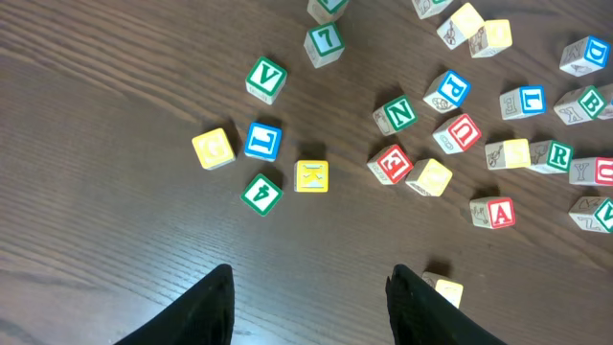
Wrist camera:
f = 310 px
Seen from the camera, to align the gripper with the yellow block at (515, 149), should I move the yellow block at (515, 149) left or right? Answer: left
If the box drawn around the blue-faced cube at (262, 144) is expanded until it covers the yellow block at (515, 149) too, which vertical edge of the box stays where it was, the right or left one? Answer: left
